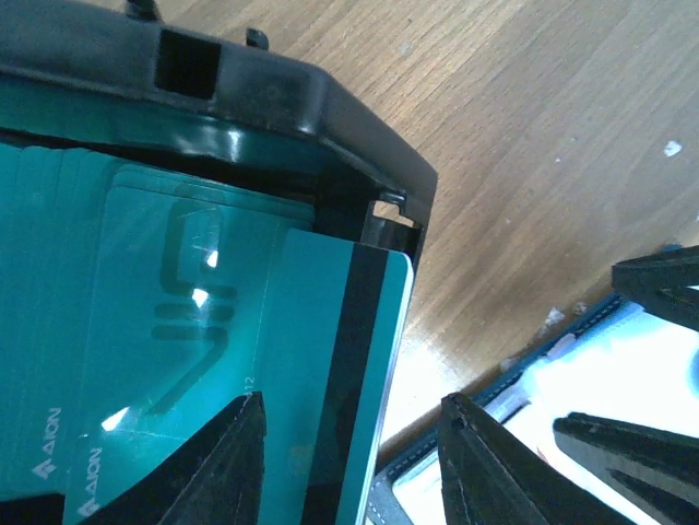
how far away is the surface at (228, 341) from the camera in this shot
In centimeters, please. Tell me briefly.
The distance between the lens and the surface at (228, 341) is 11.0 cm.
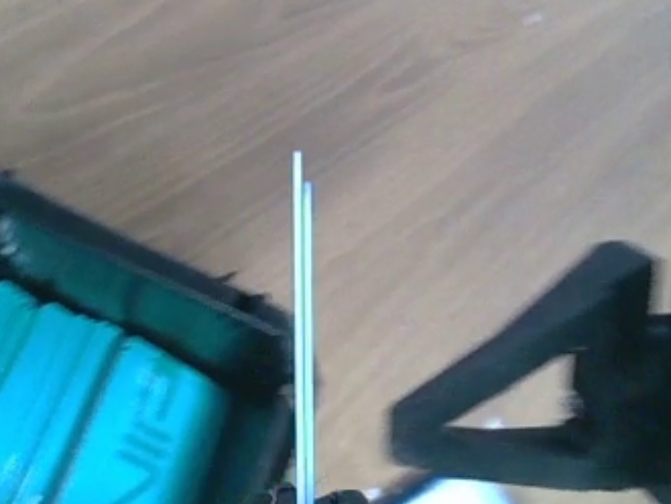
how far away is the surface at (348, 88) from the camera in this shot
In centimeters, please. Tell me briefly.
The distance between the lens and the surface at (348, 88) is 39.9 cm.
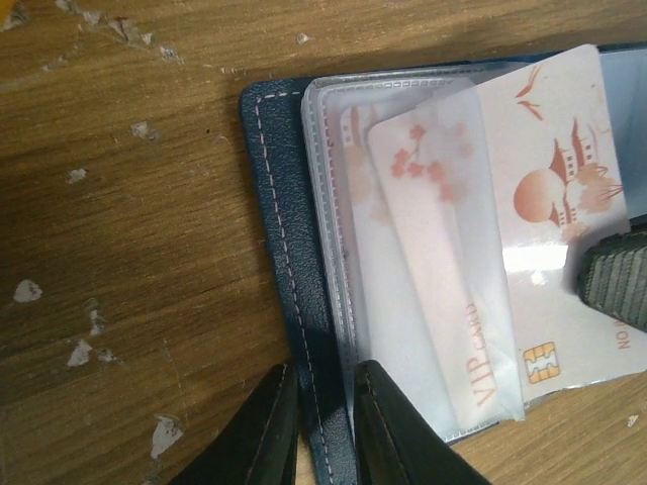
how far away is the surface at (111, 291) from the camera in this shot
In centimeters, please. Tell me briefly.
The distance between the lens and the surface at (111, 291) is 8.2 cm.
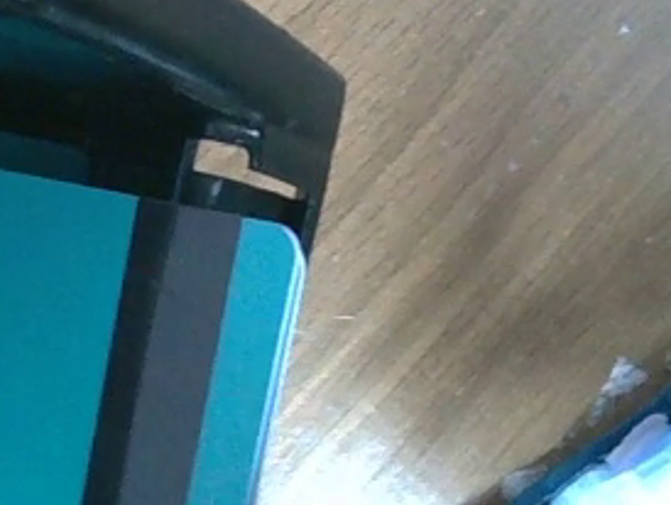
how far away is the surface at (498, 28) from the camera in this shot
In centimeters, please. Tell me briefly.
The distance between the lens and the surface at (498, 28) is 15.7 cm.
